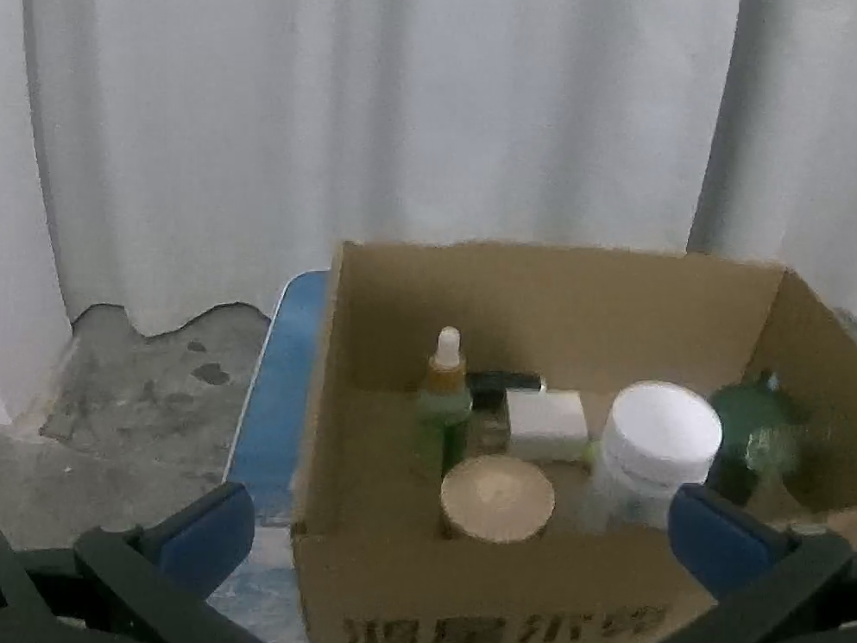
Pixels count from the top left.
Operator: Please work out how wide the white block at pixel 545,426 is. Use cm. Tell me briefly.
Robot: The white block at pixel 545,426 is roughly 5.1 cm across.
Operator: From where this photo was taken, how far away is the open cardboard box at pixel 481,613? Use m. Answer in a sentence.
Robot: The camera is separated from the open cardboard box at pixel 481,613 by 0.248 m.
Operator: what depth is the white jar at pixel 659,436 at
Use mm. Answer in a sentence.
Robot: In camera coordinates, the white jar at pixel 659,436 has a depth of 285 mm.
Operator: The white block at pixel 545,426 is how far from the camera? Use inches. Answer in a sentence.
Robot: Along the camera's viewing axis, the white block at pixel 545,426 is 16.0 in out.
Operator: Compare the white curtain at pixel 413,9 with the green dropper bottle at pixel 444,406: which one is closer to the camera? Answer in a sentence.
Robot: Measured from the camera, the closer of the white curtain at pixel 413,9 and the green dropper bottle at pixel 444,406 is the green dropper bottle.
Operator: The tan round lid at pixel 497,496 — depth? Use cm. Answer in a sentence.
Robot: The distance between the lens and the tan round lid at pixel 497,496 is 32.2 cm.
